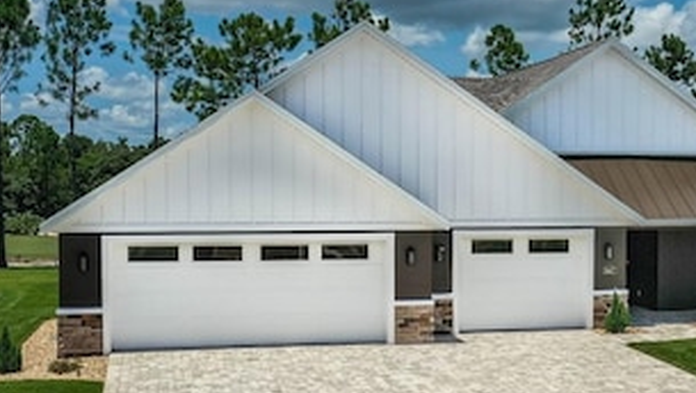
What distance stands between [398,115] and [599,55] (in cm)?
736

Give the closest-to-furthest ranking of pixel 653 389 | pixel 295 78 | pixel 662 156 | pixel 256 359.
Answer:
pixel 653 389
pixel 256 359
pixel 295 78
pixel 662 156

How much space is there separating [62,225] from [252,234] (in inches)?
136

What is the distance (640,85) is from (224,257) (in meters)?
13.1

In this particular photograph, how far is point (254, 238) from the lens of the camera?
2003 centimetres

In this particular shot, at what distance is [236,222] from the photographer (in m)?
19.9

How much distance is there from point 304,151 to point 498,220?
467 centimetres

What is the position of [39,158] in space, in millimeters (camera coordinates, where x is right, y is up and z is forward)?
(-19549, 2361, 67133)

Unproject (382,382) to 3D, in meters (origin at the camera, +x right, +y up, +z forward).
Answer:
(0.58, -3.13, 16.54)

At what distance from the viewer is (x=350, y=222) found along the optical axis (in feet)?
66.4

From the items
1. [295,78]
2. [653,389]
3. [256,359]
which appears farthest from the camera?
[295,78]

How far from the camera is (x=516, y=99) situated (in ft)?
85.6

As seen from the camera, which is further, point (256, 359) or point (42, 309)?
point (42, 309)

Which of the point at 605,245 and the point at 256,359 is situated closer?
the point at 256,359

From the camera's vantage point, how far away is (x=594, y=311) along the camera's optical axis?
2205 centimetres

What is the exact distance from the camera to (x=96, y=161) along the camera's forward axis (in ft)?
229

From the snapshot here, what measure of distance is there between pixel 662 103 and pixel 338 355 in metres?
13.0

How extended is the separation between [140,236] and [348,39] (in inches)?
249

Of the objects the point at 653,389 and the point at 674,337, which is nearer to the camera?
the point at 653,389

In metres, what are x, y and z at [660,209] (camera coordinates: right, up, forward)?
(7.68, -0.29, 23.49)

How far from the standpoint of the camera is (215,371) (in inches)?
695

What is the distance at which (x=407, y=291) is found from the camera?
67.2 ft

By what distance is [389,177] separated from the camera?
22.0 meters
